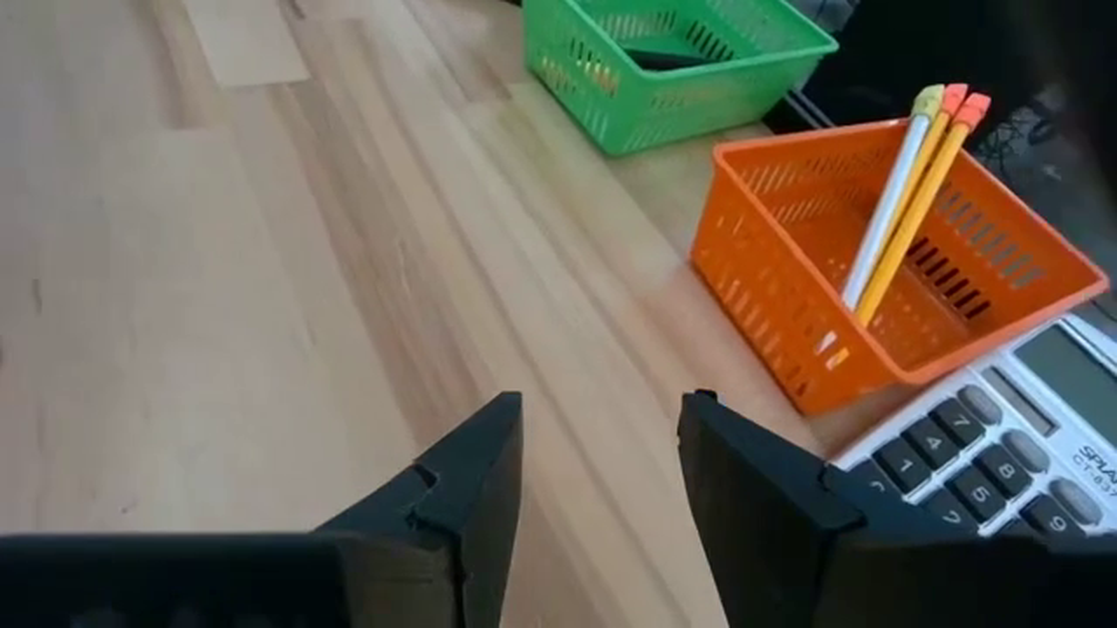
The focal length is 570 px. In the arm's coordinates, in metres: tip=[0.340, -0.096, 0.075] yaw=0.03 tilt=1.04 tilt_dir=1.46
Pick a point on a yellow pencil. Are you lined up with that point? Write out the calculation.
Yellow pencil: pixel (971, 112)
Spot straight below the gripper: (525, 544)
Error right in the image ≈ 0.199 m
Error up in the image ≈ 0.192 m
Image right, in the arm's axes = (cos(yaw), sin(yaw)) = (cos(0.03), sin(0.03)) = (1.000, 0.030)
Image up, in the arm's axes = (-sin(yaw), cos(yaw)) = (-0.030, 1.000)
Move = error right · image right + error up · image up = 0.199 · (1.000, 0.030) + 0.192 · (-0.030, 1.000) = (0.193, 0.198) m
Goal = tip + move = (0.340, -0.096) + (0.193, 0.198) = (0.533, 0.102) m
Length of the move = √(0.193² + 0.198²) = 0.277 m
Lined up (within 0.02 m)? 0.277 ≥ 0.02, so no
